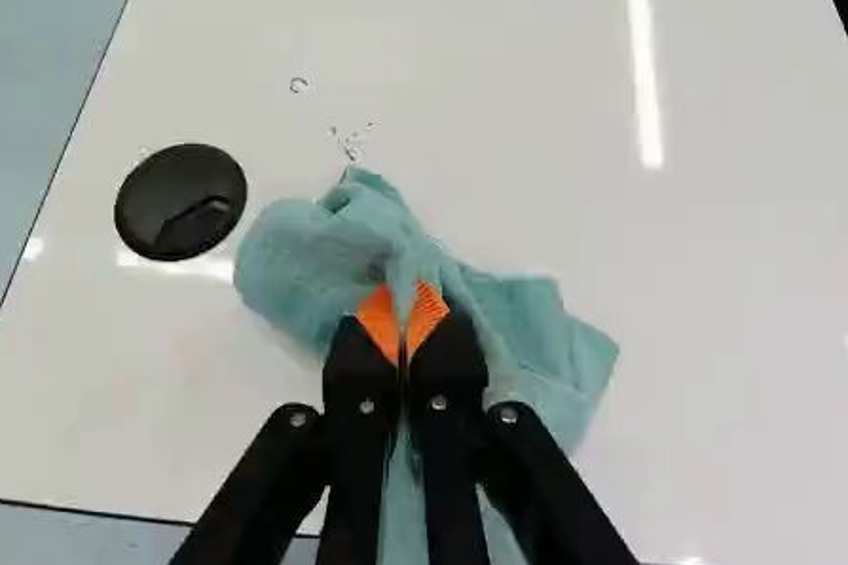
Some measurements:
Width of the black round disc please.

8.9 cm.

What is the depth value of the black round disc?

31.0 cm.

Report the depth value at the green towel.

18.4 cm.

